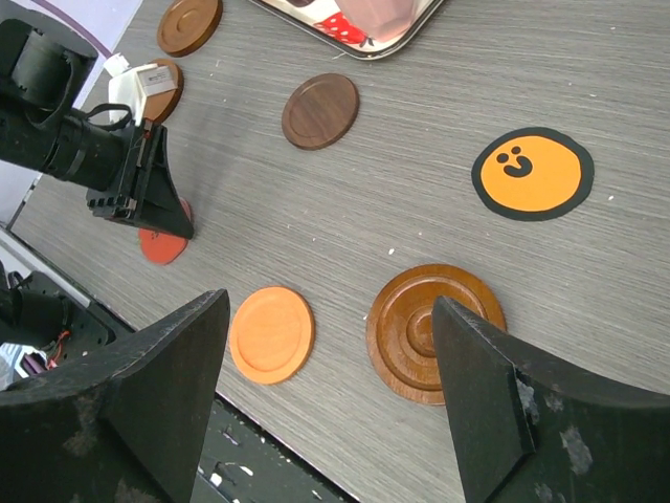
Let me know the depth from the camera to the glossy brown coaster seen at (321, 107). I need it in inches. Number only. 18.8
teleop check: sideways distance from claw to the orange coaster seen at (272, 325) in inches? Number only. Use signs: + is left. 2.2
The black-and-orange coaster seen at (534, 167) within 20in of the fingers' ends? Yep.
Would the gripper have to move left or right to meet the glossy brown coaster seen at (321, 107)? left
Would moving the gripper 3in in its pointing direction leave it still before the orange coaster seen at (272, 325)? Yep.
